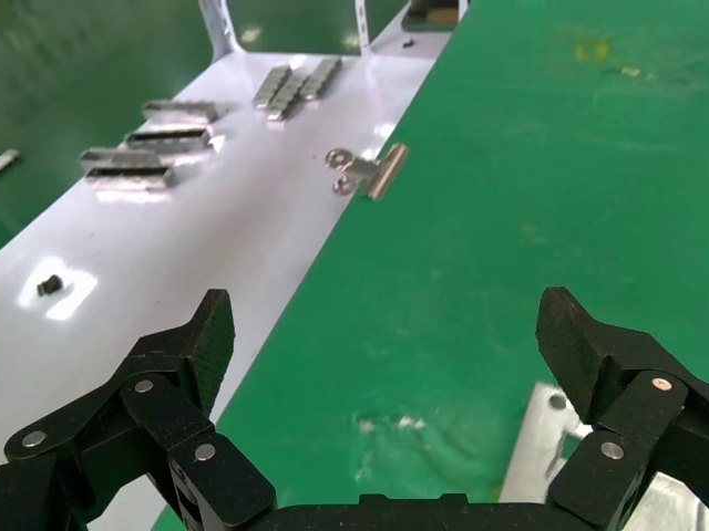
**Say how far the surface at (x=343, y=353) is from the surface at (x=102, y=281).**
35.7 cm

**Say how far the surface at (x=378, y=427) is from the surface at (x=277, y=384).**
6.8 cm

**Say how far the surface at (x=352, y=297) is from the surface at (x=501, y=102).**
26.1 cm

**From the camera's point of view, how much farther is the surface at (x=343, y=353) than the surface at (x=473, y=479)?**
5.8 cm behind.

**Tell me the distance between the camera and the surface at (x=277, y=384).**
Maybe 29.3 cm.

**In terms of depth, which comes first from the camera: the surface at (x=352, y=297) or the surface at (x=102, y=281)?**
Looks like the surface at (x=352, y=297).

